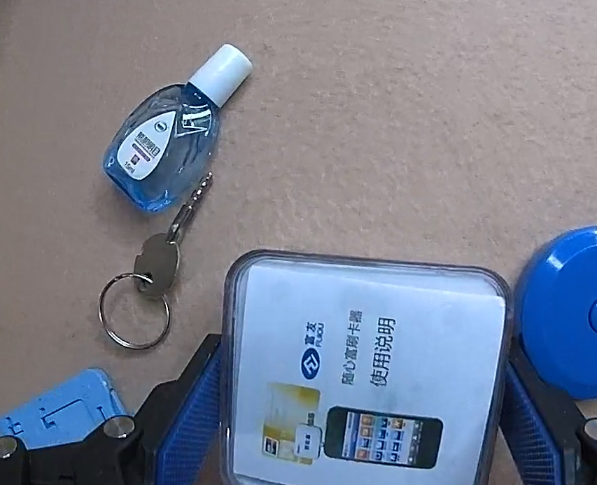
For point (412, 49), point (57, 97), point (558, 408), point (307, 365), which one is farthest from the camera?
point (57, 97)

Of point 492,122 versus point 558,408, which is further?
point 492,122

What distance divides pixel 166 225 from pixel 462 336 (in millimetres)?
95

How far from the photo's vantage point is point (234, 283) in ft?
0.340

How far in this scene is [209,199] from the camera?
13.3 centimetres

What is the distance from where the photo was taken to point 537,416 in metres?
0.074

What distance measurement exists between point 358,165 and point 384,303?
0.047 meters

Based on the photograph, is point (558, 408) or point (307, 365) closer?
point (558, 408)

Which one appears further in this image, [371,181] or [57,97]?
[57,97]

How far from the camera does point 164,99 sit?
0.405ft

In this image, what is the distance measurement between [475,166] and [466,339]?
0.053m

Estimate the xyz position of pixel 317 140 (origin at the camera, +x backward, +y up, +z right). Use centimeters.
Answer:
(-12.7, 3.0, 0.5)

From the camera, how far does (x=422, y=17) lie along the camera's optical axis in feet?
0.401

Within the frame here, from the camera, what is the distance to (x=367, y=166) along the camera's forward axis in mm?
124

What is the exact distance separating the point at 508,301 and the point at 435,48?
0.081m

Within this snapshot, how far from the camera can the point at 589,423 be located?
0.217 ft

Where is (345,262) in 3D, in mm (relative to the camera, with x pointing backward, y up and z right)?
(-101, -5, 11)

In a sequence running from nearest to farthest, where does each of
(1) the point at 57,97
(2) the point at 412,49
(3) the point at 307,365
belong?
(3) the point at 307,365 → (2) the point at 412,49 → (1) the point at 57,97

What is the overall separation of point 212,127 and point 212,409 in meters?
0.079

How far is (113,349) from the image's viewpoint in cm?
13.8

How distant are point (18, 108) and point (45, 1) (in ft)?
0.182

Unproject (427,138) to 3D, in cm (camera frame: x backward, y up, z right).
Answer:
(-12.0, 3.0, 3.7)

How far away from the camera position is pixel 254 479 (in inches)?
3.92
